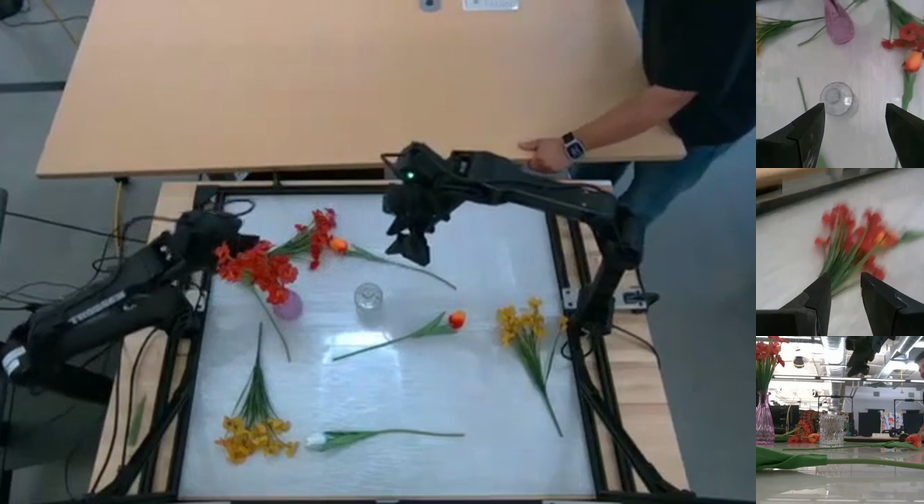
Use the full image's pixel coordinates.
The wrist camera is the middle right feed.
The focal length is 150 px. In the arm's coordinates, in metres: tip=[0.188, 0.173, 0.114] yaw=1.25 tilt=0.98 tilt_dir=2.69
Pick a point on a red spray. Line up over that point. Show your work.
Red spray: at (854, 238)
Going straight down, the gripper lands at: (821, 319)
Gap right in the image ≈ 0.050 m
Gap up in the image ≈ 0.136 m
Image right, in the arm's axes = (cos(yaw), sin(yaw)) = (cos(1.25), sin(1.25)) = (0.315, 0.949)
Image up, in the arm's axes = (-sin(yaw), cos(yaw)) = (-0.949, 0.315)
Move = gap right × image right + gap up × image up = 0.050 × (0.315, 0.949) + 0.136 × (-0.949, 0.315) = (-0.113, 0.090) m
Goal = tip + move = (0.188, 0.173) + (-0.113, 0.090) = (0.075, 0.263) m
Distance to move = √((-0.113)² + 0.090²) = 0.144 m
Lined up before the move (within 0.02 m)? 0.144 ≥ 0.02, so no
